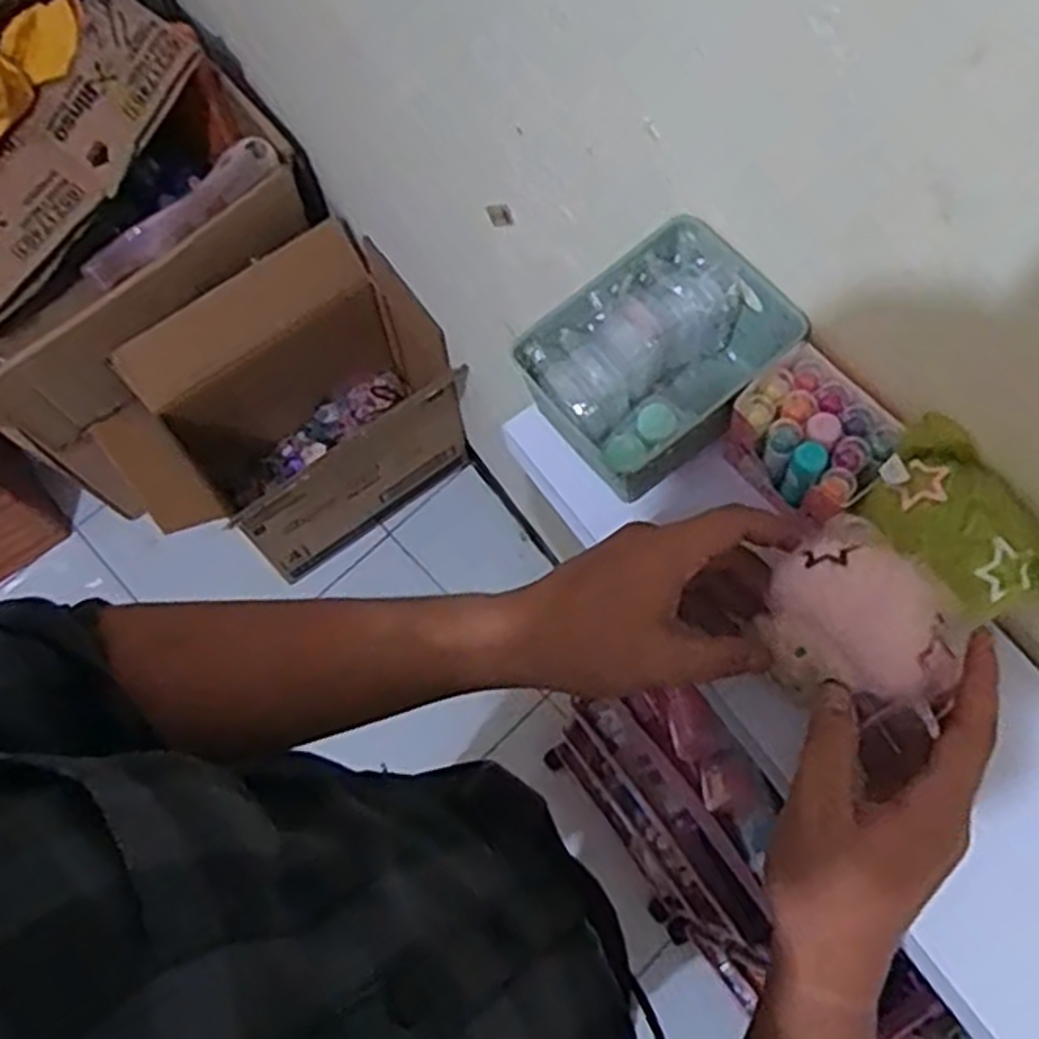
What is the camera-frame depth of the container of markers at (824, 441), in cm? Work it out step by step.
Opposite edges: (748, 385), (864, 487)
True span parallel to the image plane: about 8.8 cm
Span in the image = sqrt((864 - 748)^2 + (487 - 385)^2) = 154 px
Focal length: about 930 px
Distance = focal length * true span / span in the image = 930 * 8.8 / 154 = 53.1 cm
